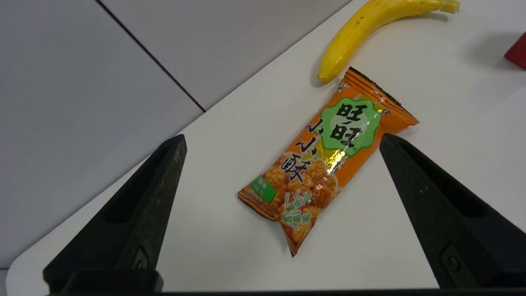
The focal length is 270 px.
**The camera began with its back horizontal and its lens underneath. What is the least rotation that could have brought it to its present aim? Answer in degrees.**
27°

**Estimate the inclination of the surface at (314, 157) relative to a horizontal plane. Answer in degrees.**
9°

